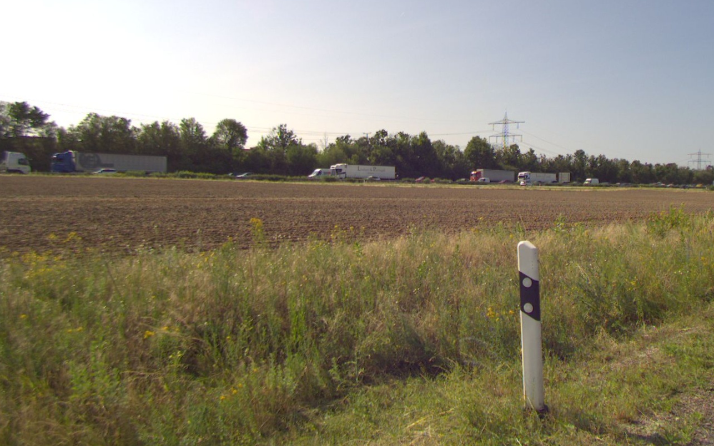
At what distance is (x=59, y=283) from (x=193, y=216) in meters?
9.43

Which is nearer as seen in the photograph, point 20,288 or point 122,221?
point 20,288

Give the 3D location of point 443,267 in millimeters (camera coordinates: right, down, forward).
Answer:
(1134, 551, 7108)

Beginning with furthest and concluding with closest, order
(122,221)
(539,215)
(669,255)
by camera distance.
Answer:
(539,215)
(122,221)
(669,255)

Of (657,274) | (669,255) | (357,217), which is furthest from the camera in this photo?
(357,217)

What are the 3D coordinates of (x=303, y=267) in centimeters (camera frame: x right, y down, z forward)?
(-59, 48, 639)

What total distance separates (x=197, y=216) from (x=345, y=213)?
4.32 meters

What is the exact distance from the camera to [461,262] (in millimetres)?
7186

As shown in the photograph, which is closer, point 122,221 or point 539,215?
point 122,221

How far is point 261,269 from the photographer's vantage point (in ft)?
20.6

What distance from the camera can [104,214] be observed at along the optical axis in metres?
14.4

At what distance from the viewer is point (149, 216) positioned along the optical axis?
1401cm

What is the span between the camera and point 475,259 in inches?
293

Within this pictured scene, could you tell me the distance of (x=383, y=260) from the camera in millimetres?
7008

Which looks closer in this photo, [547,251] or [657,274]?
[657,274]

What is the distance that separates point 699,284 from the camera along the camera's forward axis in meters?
7.81

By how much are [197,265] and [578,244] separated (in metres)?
5.81

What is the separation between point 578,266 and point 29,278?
6.33 metres

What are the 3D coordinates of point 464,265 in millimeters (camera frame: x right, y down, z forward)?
(1430, 547, 7192)

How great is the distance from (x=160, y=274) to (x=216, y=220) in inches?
315

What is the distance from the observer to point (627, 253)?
25.3 ft

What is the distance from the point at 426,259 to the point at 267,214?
29.7 feet

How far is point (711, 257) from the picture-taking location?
861cm
